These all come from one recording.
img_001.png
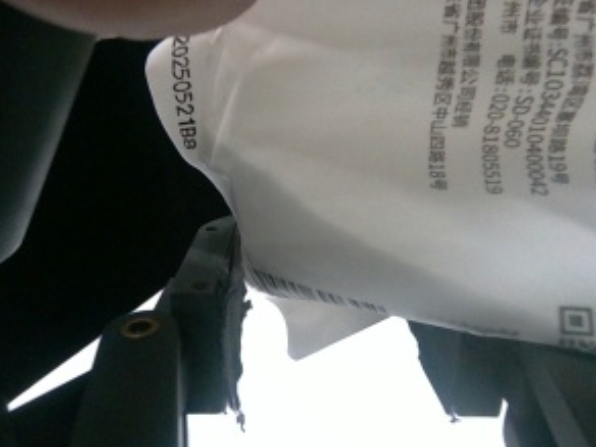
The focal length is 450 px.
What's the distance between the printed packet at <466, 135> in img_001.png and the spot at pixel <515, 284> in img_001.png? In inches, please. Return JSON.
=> {"answer_in": 0.9}
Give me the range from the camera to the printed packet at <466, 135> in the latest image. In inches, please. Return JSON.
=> {"answer_in": 2.4}
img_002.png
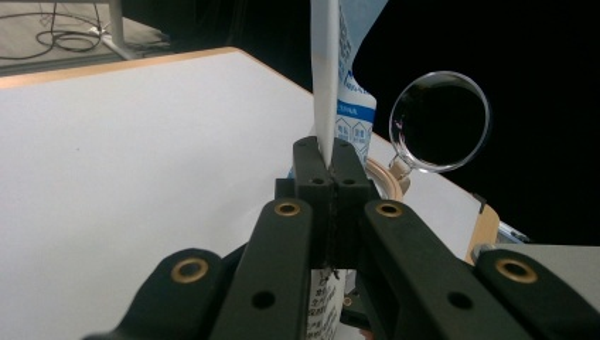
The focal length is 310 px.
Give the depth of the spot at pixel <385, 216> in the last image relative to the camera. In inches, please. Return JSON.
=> {"answer_in": 3.0}
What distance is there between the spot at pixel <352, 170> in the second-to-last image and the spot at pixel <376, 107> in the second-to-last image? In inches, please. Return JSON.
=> {"answer_in": 0.4}
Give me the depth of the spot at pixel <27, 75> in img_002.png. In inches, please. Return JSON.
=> {"answer_in": 14.8}
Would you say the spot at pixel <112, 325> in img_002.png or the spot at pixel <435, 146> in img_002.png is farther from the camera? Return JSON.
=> {"answer": "spot at pixel <435, 146> in img_002.png"}
